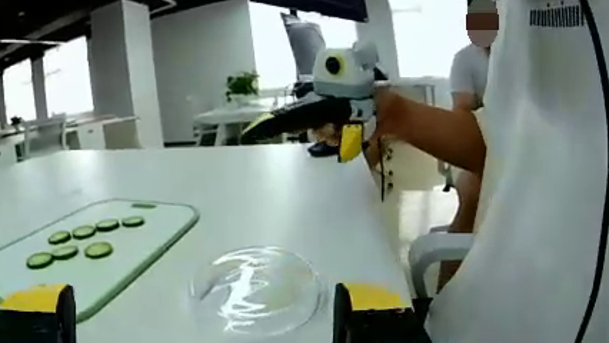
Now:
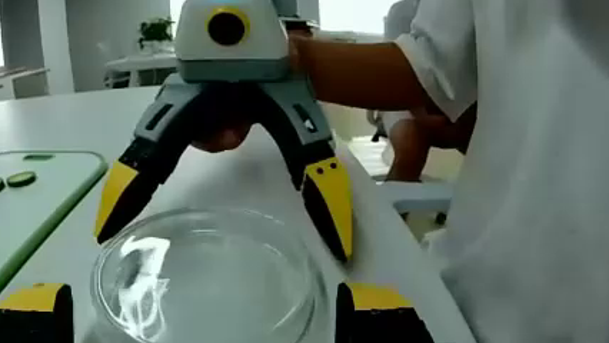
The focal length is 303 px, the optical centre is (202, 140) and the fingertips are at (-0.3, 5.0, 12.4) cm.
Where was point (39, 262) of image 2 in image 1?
[149, 276]
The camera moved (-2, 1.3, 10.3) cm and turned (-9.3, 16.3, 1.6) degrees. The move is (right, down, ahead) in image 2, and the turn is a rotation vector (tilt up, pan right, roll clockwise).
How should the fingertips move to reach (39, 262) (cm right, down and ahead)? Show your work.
Match in image 1: (149, 276)
Lens distortion: too large to triangulate
Estimated depth ≈ 16.0 cm
Right of the camera ≈ -10.3 cm
Down from the camera ≈ 7.7 cm
From the fingertips = (right, down, depth) - fingertips = (-10.3, 7.7, 16.0) - (-0.3, 5.0, 12.4) = (-10.0, 2.7, 3.6) cm
Between the fingers? no
